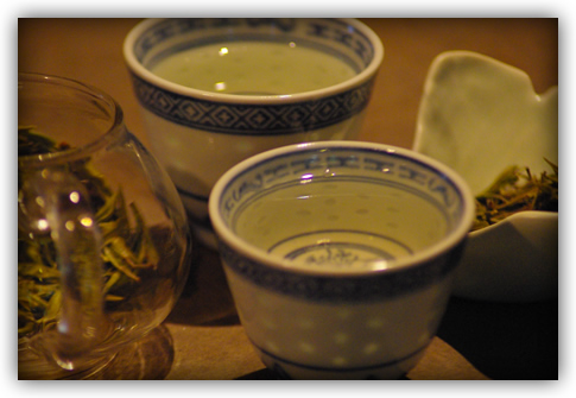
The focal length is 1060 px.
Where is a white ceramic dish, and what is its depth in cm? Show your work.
Pixel: (480, 149)
Opposite edges: (470, 54), (523, 301)
Apparent span = sqrt((523 - 470)**2 + (301 - 54)**2) = 253 px
True span ~ 9.3 cm
Depth = focal length * true span / apparent span = 1060 * 9.3 / 253 = 39.0 cm
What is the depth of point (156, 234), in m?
0.31
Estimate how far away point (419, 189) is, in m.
0.30
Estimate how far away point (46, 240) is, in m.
0.30
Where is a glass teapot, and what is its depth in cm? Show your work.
Pixel: (89, 231)
Opposite edges: (80, 83), (96, 368)
Apparent span = sqrt((96 - 80)**2 + (368 - 83)**2) = 285 px
True span ~ 8.2 cm
Depth = focal length * true span / apparent span = 1060 * 8.2 / 285 = 30.5 cm
